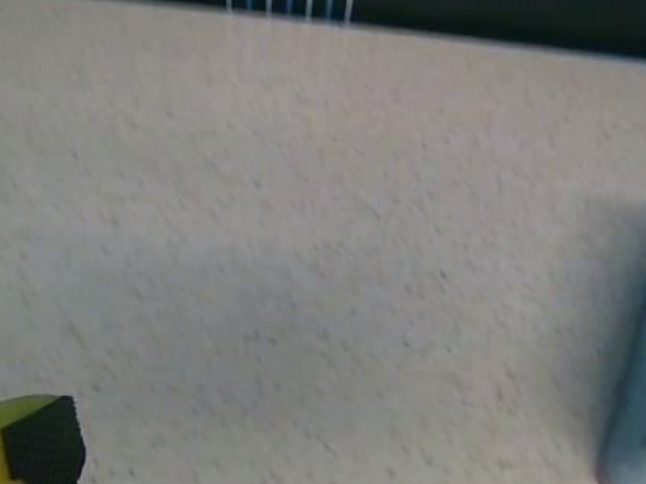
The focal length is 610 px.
Question: Compute the depth of the surface at (533,41) in camera coordinates. No need to be exact.
Answer: 58 cm.

Question: I'd like the distance from the camera to the surface at (14,107). No need to be exact.
Answer: 44 cm.

Question: Estimate the distance from the camera to the surface at (388,205). No need to be exact.
Answer: 42 cm.

